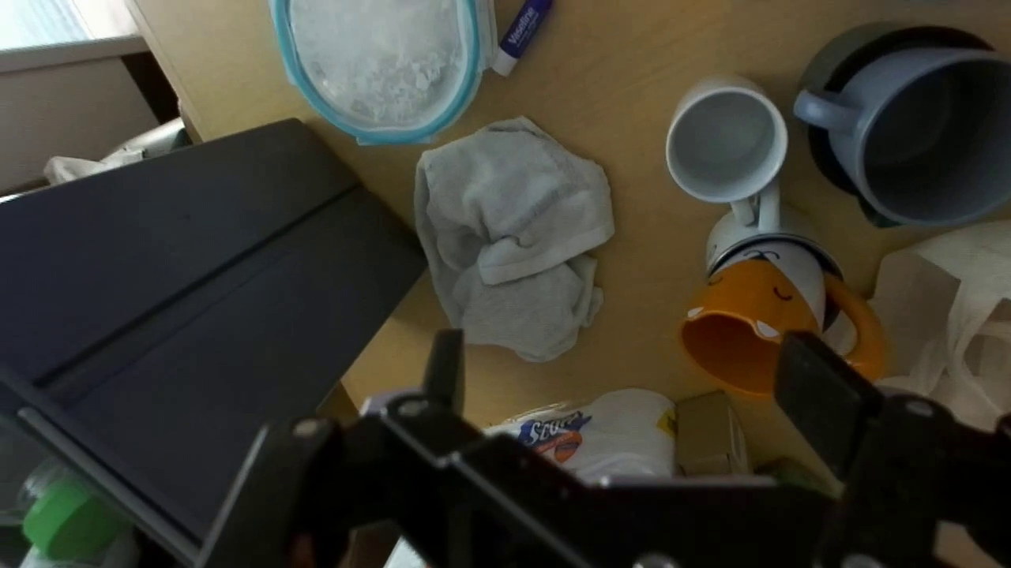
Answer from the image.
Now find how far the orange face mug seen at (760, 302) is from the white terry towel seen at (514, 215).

About 8.1 in

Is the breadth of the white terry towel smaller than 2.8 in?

Nope

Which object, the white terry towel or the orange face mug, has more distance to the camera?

The white terry towel

